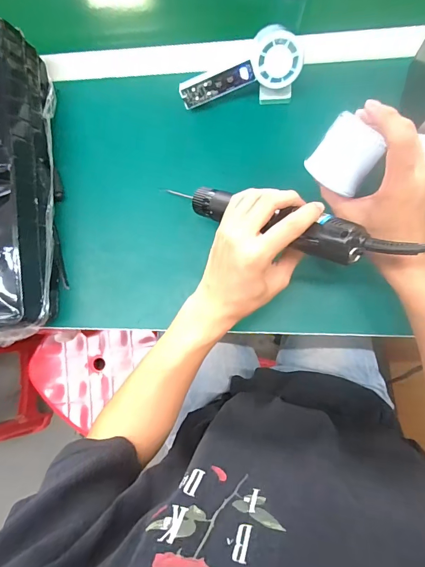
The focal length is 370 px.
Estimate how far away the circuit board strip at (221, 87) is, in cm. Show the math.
Endpoints: (181, 99), (252, 67)
Physical span ≈ 9.6 cm
Span in the image = sqrt((252 - 181)^2 + (99 - 67)^2) = 78 px
Depth = focal length * physical span / span in the image = 370 * 9.6 / 78 = 45.5 cm
